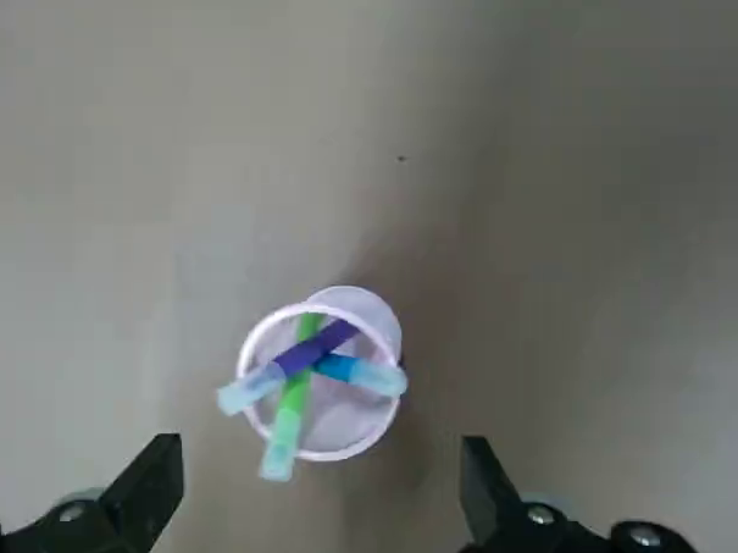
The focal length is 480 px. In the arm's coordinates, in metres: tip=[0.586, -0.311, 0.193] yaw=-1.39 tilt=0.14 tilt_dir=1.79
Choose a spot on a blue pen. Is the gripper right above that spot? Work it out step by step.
Blue pen: pixel (387, 380)
Going straight down, the gripper lands at: (364, 355)
Error right in the image ~ 0.013 m
Error up in the image ~ -0.010 m
Image right, in the arm's axes = (cos(yaw), sin(yaw)) = (cos(-1.39), sin(-1.39)) = (0.180, -0.984)
Image up, in the arm's axes = (-sin(yaw), cos(yaw)) = (0.984, 0.180)
Move = error right * image right + error up * image up = 0.013 * (0.180, -0.984) + (-0.010) * (0.984, 0.180) = (-0.007, -0.015) m
Goal = tip + move = (0.586, -0.311) + (-0.007, -0.015) = (0.579, -0.326) m
Distance to move = sqrt((-0.007)**2 + (-0.015)**2) = 0.017 m
Lined up (within 0.02 m)? 0.017 < 0.02, so yes
